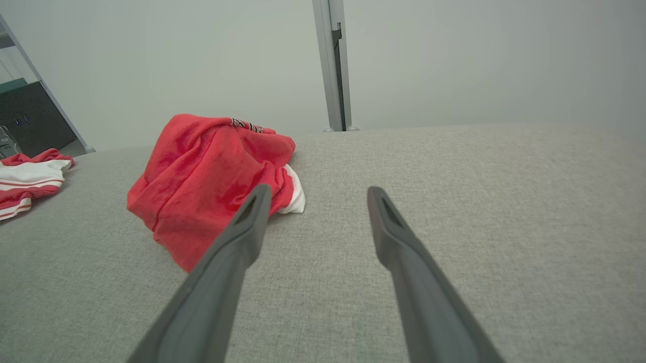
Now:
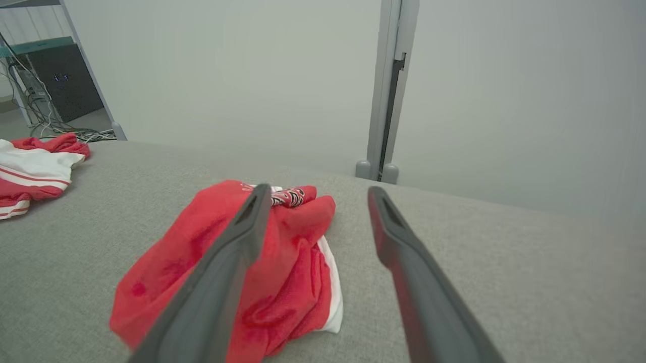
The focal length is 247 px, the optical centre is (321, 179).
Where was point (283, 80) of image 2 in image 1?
[239, 70]
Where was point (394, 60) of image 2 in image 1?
[332, 31]
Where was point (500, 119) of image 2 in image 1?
[432, 65]
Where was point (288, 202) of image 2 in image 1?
[248, 127]
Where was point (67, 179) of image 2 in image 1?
[61, 178]
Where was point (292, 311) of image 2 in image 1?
hidden
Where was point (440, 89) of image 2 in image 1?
[377, 49]
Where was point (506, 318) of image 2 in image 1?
[429, 181]
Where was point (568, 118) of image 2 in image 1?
[486, 52]
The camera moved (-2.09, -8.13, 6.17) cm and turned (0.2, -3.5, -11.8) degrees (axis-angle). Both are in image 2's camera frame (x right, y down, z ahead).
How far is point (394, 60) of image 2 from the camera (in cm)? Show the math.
Same point in image 1: (332, 31)
Lens distortion: small
Without the rotation = (332, 31) rotated by (-0.2, 3.5, 11.8) degrees = (377, 38)
Disparity in y = 38 - 60 = -22 px
Pixels from centre = 38 - 179 = -141 px
Depth = (focal length × move down - pixels from centre × move ahead) / disparity = (247 × (-8.13) - (-141) × 6.17) / (-22) = (-2008.11 - (-869.97)) / (-22) = -1138.14 / (-22) = 51.7 cm
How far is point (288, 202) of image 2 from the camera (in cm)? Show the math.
Same point in image 1: (248, 127)
Lens distortion: small
Without the rotation = (248, 127) rotated by (-0.2, 3.5, 11.8) degrees = (276, 117)
Disparity in y = 117 - 202 = -85 px
Pixels from centre = 117 - 179 = -62 px
Depth = (focal length × move down - pixels from centre × move ahead) / disparity = (247 × (-8.13) - (-62) × 6.17) / (-85) = (-2008.11 - (-382.54)) / (-85) = -1625.57 / (-85) = 19.1 cm
